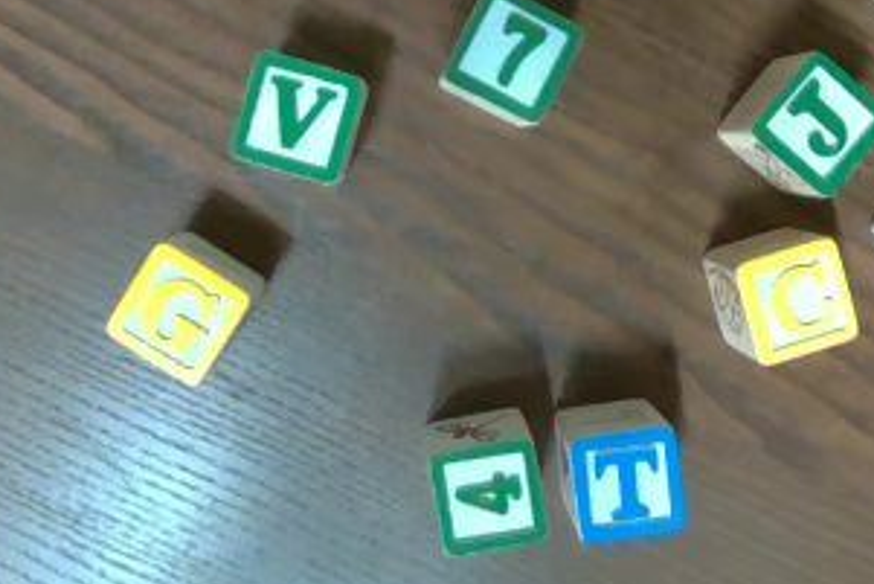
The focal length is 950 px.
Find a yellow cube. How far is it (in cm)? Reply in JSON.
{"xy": [190, 294], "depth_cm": 25.7}
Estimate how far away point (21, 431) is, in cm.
28.9
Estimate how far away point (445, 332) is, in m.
0.291
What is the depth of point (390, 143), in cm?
28.7
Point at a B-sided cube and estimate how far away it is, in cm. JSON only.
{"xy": [805, 126], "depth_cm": 26.0}
